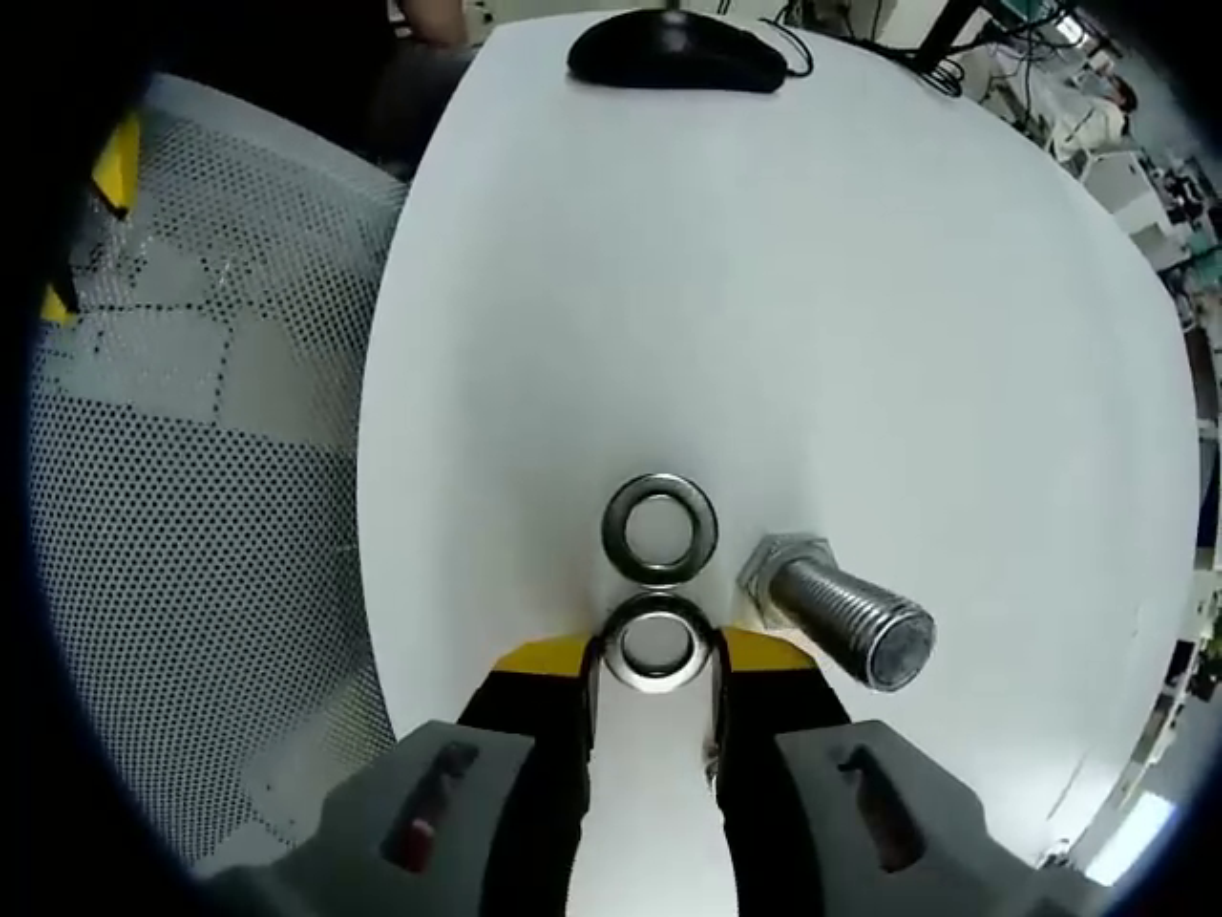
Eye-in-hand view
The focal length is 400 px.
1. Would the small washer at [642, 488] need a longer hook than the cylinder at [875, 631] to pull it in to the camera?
Yes.
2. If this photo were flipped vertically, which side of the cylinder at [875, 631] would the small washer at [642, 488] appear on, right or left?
Left.
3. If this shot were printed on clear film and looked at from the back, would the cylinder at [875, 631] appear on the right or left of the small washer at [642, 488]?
Left.
